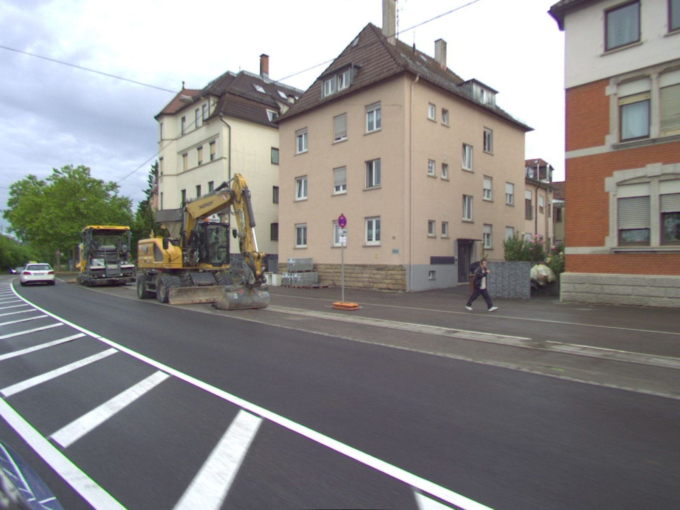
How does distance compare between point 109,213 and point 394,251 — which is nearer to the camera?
point 394,251

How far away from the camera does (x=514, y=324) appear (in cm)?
1074

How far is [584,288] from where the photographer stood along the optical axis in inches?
540

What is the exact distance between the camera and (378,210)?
2063 centimetres

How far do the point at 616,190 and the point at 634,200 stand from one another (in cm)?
60

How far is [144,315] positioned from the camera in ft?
45.7

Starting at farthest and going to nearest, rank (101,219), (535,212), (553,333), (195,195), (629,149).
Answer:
(101,219) → (195,195) → (535,212) → (629,149) → (553,333)

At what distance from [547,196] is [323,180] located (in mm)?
23150

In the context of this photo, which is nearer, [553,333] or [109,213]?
[553,333]

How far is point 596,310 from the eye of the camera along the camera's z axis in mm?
13010

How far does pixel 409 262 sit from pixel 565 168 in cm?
756

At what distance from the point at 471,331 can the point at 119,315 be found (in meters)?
10.9

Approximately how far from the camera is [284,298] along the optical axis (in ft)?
65.2

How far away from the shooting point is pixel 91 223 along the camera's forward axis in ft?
169

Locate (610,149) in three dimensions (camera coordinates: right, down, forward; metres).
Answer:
(8.63, -3.27, 13.30)

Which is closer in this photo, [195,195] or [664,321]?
[664,321]

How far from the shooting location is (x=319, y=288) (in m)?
22.4

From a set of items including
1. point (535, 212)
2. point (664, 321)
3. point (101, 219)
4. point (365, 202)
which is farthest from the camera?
point (101, 219)

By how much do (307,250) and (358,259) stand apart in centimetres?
428

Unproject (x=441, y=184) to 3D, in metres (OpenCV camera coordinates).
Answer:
(5.20, -3.49, 21.48)

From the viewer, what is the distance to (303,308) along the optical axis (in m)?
15.4

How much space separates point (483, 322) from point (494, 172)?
16359 millimetres

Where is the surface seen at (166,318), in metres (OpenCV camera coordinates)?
(-5.17, 1.84, 12.77)
